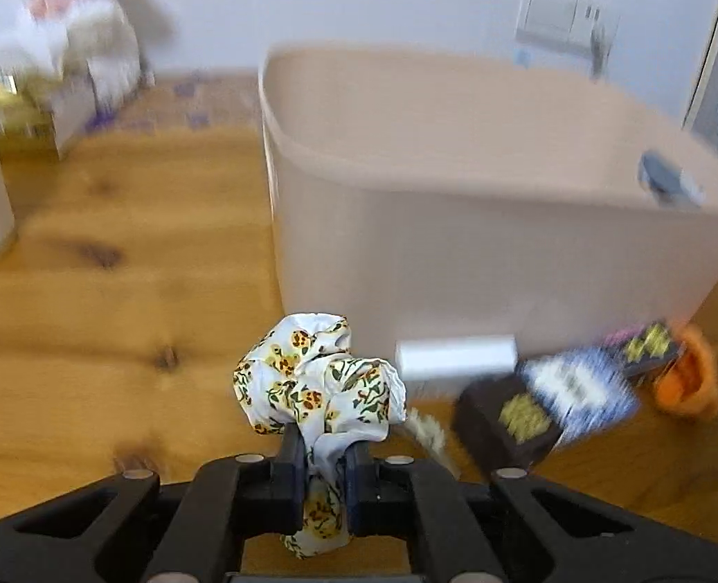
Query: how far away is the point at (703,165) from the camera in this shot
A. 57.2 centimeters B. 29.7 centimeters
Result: B. 29.7 centimeters
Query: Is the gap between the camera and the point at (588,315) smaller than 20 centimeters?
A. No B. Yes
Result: A. No
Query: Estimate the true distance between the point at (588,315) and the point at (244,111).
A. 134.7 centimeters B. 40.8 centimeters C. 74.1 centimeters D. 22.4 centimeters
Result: B. 40.8 centimeters
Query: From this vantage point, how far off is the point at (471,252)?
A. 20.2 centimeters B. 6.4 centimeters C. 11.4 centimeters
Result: A. 20.2 centimeters
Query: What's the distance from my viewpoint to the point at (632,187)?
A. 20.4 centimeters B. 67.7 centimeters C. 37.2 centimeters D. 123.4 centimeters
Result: C. 37.2 centimeters
